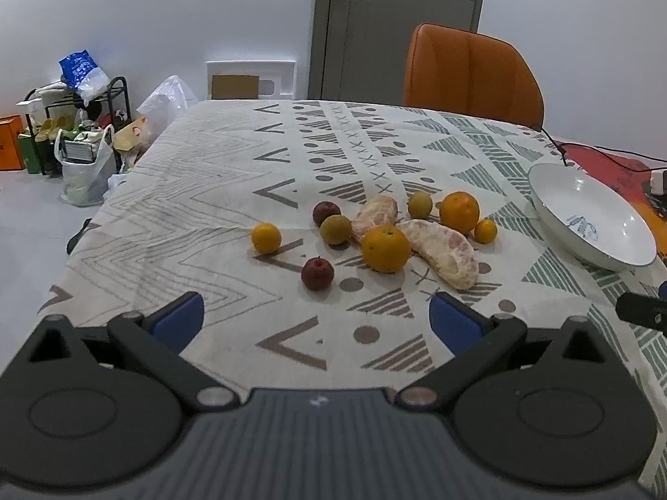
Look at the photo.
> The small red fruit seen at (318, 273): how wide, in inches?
roughly 1.0in
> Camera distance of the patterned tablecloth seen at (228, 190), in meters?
Its depth is about 0.345m.
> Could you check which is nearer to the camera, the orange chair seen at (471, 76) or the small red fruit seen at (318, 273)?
It looks like the small red fruit is nearer.
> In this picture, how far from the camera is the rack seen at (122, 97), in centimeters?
About 159.8cm from the camera.
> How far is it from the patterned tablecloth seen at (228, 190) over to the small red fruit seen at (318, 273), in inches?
Just about 5.8in.
